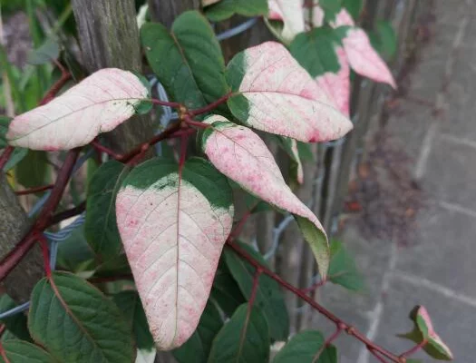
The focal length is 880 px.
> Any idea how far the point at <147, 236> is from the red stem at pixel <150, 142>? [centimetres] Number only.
7.8
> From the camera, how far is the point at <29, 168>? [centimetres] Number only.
64.0
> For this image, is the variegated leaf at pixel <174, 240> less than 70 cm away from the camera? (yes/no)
Yes
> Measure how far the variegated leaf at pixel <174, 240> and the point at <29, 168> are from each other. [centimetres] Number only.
22.1
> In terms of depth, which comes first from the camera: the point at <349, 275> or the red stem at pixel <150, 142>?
red stem at pixel <150, 142>
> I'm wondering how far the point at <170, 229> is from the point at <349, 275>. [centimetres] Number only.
32.9
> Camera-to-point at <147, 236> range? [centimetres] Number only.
45.6
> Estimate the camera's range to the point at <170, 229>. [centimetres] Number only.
46.0
